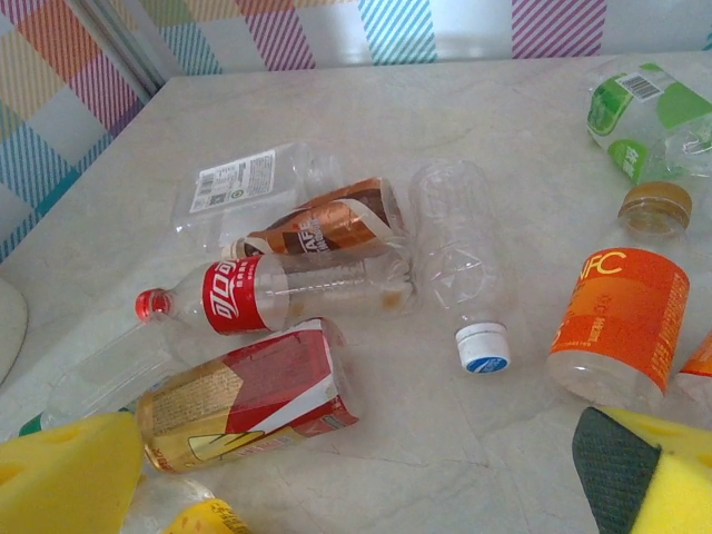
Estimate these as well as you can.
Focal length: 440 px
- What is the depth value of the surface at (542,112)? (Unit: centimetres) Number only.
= 42.3
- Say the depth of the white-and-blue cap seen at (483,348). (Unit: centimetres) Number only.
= 26.1
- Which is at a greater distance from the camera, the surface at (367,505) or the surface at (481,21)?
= surface at (481,21)
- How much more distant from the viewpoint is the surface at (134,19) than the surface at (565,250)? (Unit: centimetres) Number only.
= 34.0
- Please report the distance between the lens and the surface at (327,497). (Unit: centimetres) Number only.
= 28.1
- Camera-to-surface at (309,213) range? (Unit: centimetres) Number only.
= 35.5
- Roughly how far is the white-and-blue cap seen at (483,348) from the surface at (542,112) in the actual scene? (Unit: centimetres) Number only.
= 27.8
